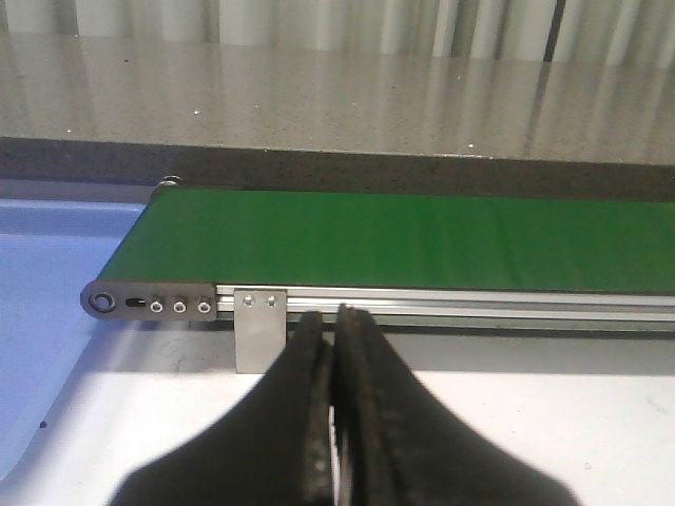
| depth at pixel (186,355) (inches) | 14 |
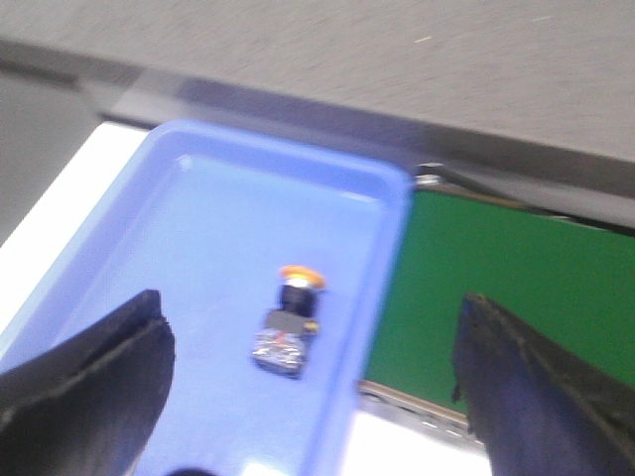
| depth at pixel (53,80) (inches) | 20 |
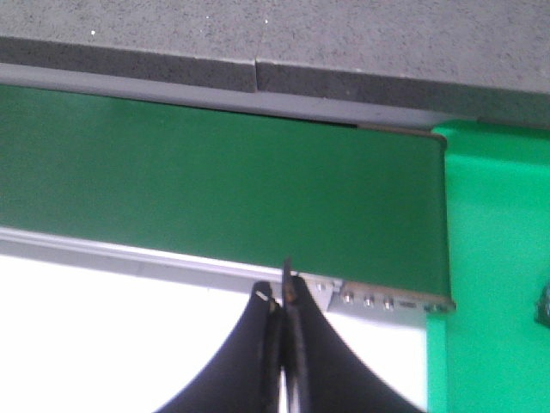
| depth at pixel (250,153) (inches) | 15 |
